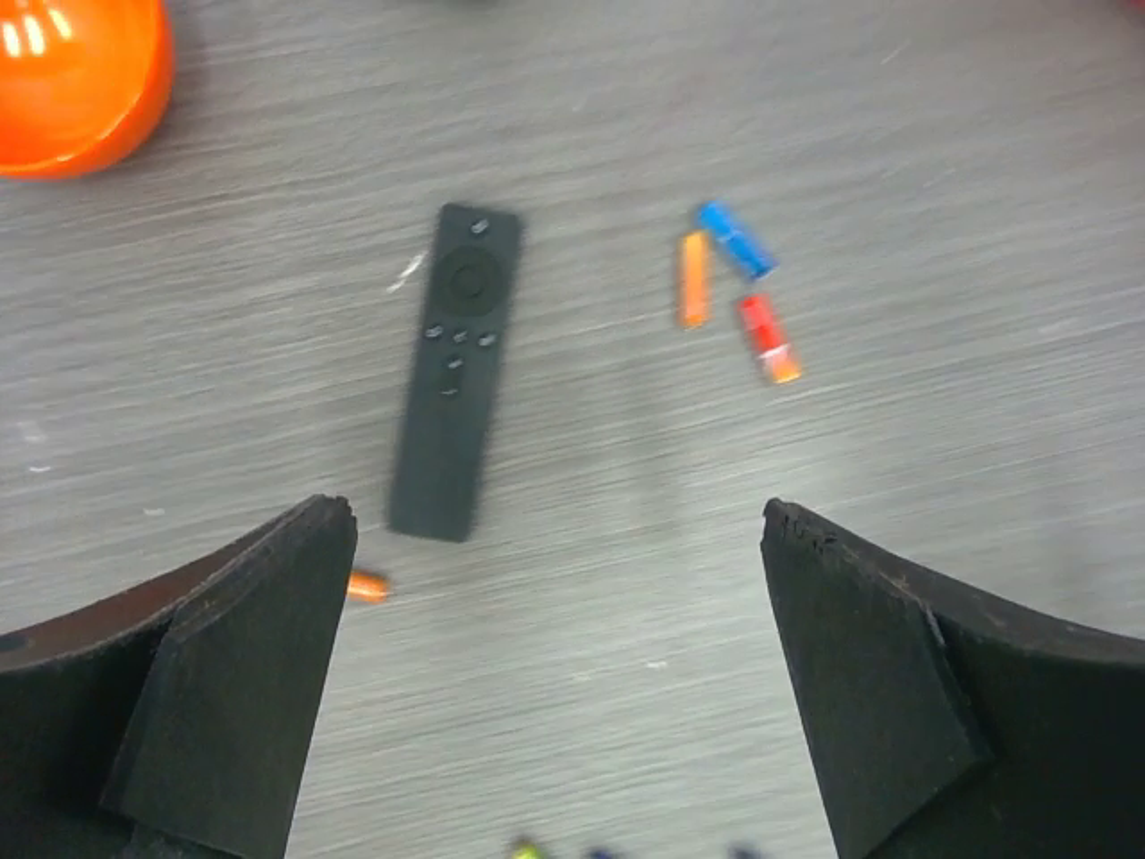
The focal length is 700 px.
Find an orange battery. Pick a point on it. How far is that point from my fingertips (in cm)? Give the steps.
Where the fingertips would meet: at (558, 519), depth ~ 14.9 cm
Orange battery: at (693, 249), depth ~ 31.8 cm
Forward = object depth - fingertip depth = 31.8 - 14.9 = 16.9 cm
Right of the fingertips ~ 5.7 cm
Down from the fingertips ~ -10.1 cm
Distance = sqrt(forward**2 + right**2 + down**2) = sqrt(16.9**2 + 5.7**2 + (-10.1)**2) = 20.5 cm
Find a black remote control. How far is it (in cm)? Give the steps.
Pixel: (435, 491)
Opposite edges: (427, 537), (483, 209)
Span in the image = sqrt((483 - 427)**2 + (537 - 209)**2) = 333 px
Actual span ~ 14.9 cm
Distance = focal length * actual span / span in the image = 700 * 14.9 / 333 = 31.3 cm
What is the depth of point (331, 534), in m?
0.135
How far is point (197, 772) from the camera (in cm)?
8.6
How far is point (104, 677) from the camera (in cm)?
6.8
